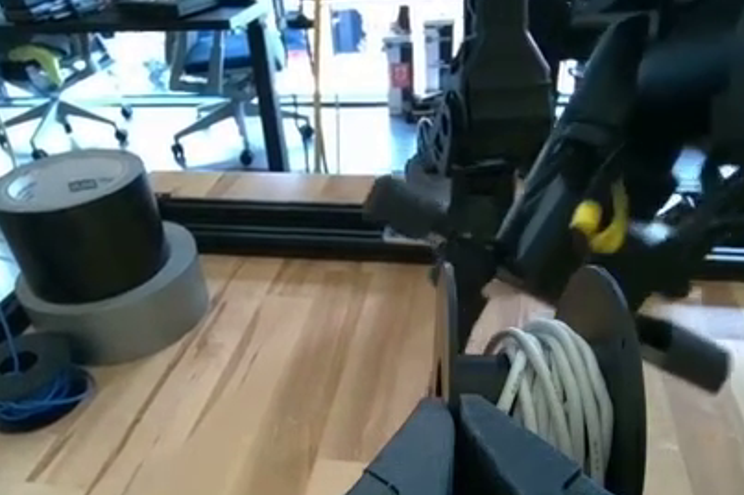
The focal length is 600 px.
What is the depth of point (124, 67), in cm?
321.1
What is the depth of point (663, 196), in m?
0.249
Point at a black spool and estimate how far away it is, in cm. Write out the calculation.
Position in the image: (71, 202)
Edge pixels: (11, 249), (153, 202)
Size in the image = sqrt((153 - 11)**2 + (249 - 202)**2) = 150 px
Physical size ~ 10.1 cm
Distance from the camera = focal length * physical size / size in the image = 600 * 10.1 / 150 = 40.4 cm
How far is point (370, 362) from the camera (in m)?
0.445
